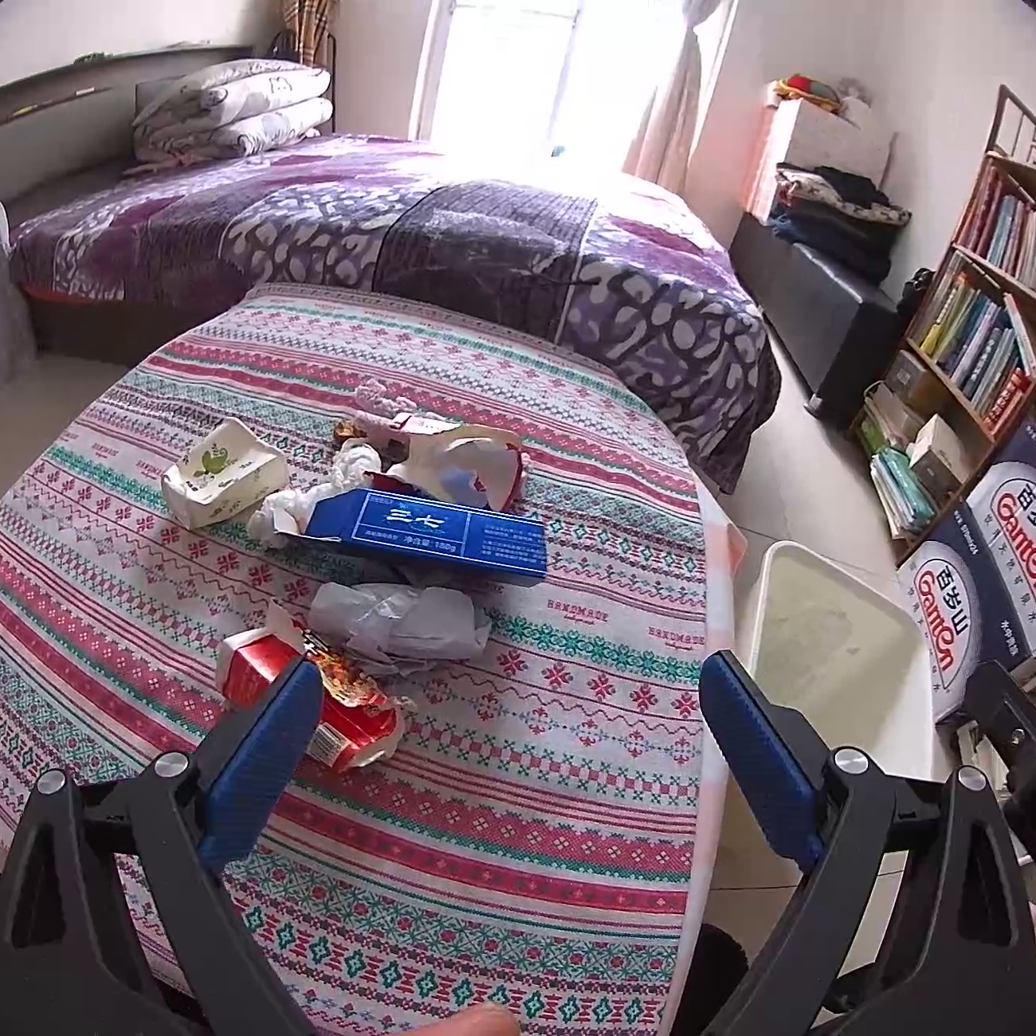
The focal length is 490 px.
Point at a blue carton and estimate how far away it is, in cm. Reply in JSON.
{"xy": [434, 532], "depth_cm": 25.7}
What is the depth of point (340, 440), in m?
0.379
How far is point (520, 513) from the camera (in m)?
0.367
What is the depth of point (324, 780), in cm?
21.8
